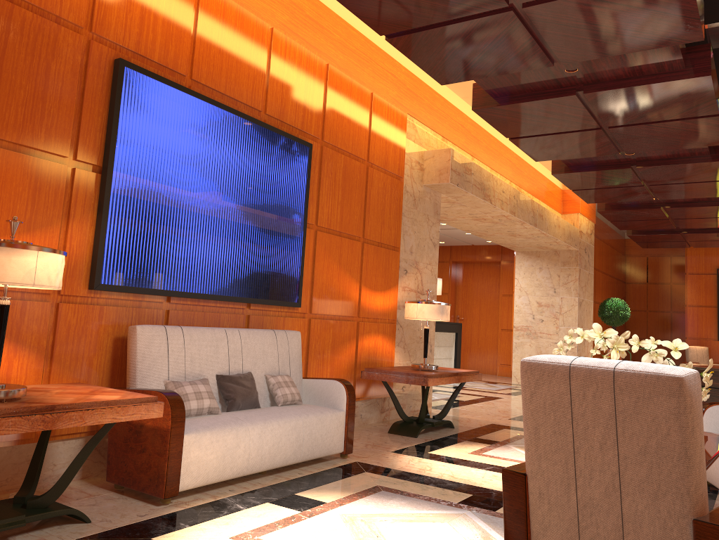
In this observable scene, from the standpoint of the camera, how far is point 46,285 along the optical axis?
2703 mm

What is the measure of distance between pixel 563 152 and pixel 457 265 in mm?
8098

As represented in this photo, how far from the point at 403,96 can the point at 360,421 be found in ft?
11.9

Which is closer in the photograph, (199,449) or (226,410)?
(199,449)

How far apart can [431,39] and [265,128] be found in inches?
59.1

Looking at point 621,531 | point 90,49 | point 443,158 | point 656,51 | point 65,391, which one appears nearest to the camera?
point 621,531

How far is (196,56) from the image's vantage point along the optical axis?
4.50 m

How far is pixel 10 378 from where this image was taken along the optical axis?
132 inches

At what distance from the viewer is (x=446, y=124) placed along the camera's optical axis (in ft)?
26.7

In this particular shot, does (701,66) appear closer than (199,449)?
No

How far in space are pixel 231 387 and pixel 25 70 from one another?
2.28 m

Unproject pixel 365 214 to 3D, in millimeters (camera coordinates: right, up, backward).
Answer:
(61, 318, -6387)

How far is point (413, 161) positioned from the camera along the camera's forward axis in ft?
24.2

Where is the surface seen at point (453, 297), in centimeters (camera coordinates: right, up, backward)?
(235, -131, -1548)

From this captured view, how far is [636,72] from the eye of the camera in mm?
5510

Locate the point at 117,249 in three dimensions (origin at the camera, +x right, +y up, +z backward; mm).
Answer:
(-1501, -26, -3859)

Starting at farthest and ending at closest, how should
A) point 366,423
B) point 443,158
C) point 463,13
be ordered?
point 443,158, point 366,423, point 463,13

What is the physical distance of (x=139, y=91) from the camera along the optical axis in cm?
402

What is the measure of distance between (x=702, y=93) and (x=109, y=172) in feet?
16.7

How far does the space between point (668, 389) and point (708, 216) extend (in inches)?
426

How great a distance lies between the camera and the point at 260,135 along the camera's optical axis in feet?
16.3

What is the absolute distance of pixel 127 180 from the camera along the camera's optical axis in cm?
393

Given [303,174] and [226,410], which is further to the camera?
[303,174]
